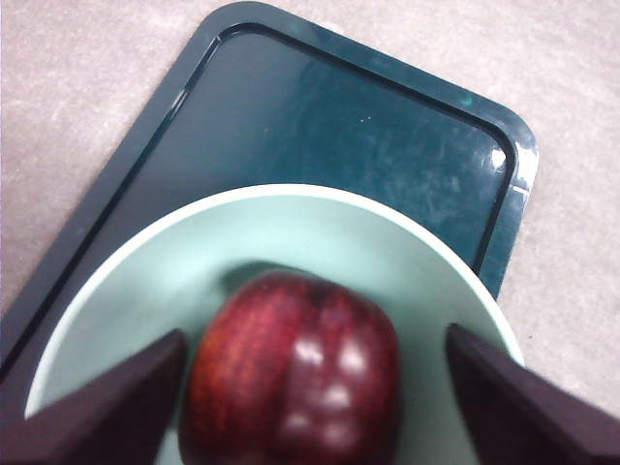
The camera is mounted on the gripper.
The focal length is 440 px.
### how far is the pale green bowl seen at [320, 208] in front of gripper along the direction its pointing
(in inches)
0.7

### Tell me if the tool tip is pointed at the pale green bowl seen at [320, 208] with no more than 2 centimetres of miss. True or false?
false

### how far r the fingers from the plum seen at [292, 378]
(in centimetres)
2.0

